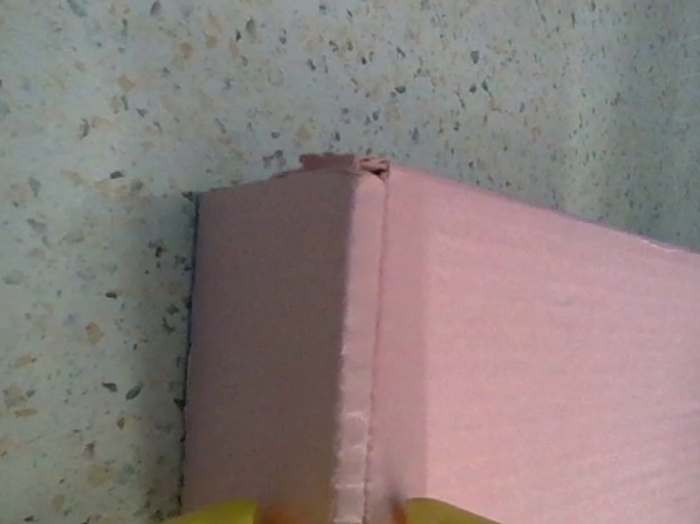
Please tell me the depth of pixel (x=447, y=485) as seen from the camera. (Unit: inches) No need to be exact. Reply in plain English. The depth of pixel (x=447, y=485) is 4 inches.
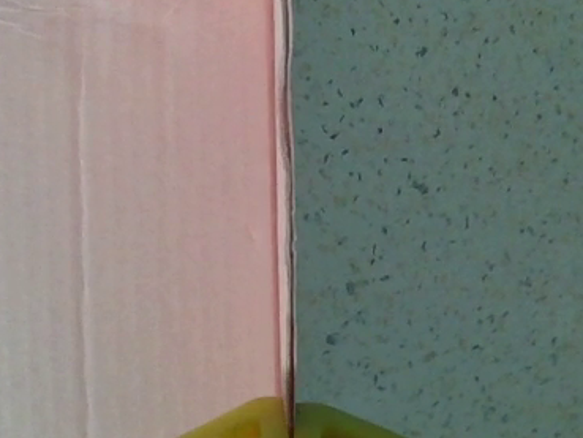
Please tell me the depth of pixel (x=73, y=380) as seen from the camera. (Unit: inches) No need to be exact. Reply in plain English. The depth of pixel (x=73, y=380) is 5 inches.
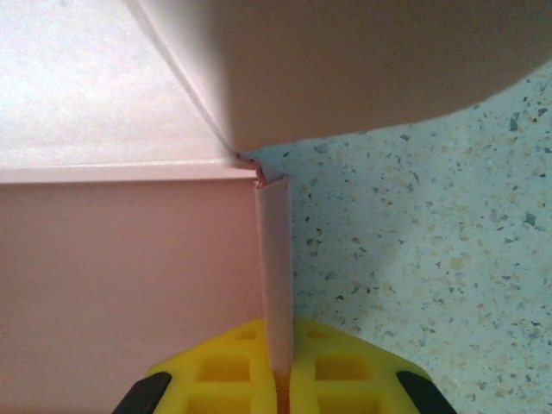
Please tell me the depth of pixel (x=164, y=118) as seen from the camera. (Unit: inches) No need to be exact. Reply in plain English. The depth of pixel (x=164, y=118) is 4 inches.
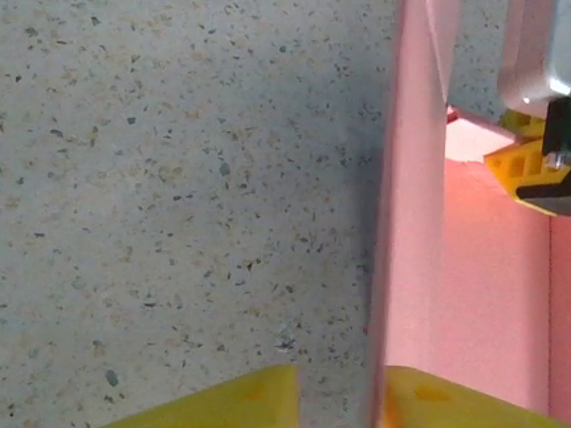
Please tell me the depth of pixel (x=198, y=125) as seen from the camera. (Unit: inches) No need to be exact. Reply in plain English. The depth of pixel (x=198, y=125) is 8 inches.
